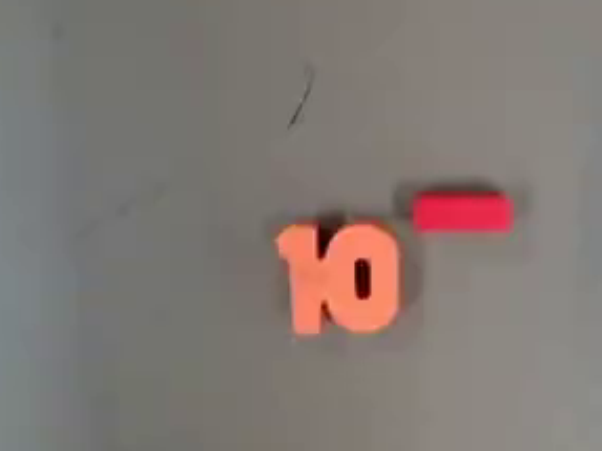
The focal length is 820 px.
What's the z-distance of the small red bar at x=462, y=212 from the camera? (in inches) Around 10.2 inches
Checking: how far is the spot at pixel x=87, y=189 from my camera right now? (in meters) Around 0.287 meters
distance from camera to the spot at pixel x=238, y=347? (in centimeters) Around 28.8 centimeters
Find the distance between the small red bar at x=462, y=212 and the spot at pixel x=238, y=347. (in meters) Around 0.092 meters
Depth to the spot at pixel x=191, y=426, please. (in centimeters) Around 29.5 centimeters
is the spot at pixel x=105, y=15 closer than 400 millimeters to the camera Yes
